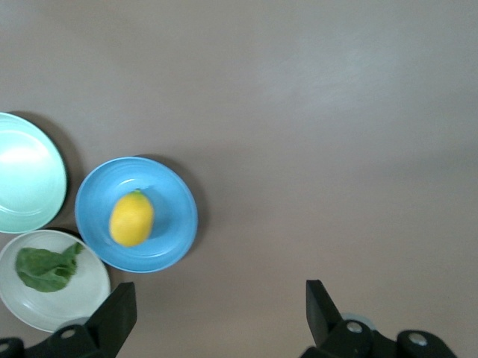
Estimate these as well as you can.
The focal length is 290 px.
The distance between the lens and the blue plate seen at [171, 198] is 47.2 centimetres.
The true width of the blue plate seen at [171, 198] is 19.9 centimetres.
Edge to edge, the lemon seen at [131, 218] spans 7.0 centimetres.
